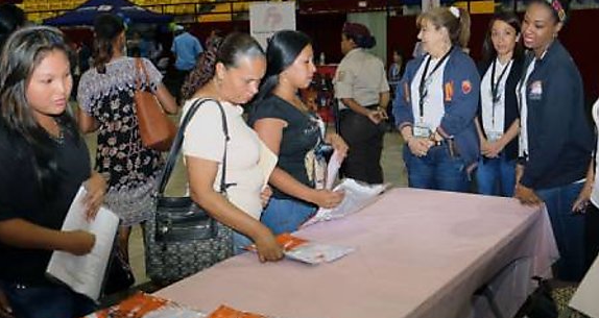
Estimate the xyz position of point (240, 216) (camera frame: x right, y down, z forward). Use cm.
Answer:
(-18, 17, 222)

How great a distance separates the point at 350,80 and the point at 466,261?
3491 millimetres

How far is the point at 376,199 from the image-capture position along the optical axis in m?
3.08

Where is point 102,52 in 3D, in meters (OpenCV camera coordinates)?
(-0.93, -0.50, 3.56)

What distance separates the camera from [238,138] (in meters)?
2.34

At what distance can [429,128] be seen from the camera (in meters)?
3.64

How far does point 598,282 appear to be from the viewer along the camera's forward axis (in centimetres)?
218

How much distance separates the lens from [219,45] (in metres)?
2.45

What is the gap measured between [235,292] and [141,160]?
177 cm

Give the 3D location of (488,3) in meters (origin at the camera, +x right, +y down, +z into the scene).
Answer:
(3.12, -2.56, 12.32)

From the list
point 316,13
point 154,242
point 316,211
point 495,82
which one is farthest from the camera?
point 316,13

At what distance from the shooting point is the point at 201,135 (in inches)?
88.1

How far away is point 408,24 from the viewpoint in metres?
12.3

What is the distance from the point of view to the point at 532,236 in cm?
290

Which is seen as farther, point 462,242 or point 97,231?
point 462,242

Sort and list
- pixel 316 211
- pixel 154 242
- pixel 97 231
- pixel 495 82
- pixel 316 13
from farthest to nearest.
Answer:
pixel 316 13 > pixel 495 82 > pixel 316 211 > pixel 154 242 > pixel 97 231

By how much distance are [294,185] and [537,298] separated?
938mm

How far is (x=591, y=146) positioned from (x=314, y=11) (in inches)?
460

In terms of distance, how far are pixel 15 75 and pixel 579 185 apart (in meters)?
2.32

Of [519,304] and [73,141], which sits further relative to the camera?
[519,304]

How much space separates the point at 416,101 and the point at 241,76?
1.55 m

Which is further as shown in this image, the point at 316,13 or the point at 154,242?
the point at 316,13

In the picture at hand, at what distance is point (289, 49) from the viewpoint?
2662 mm
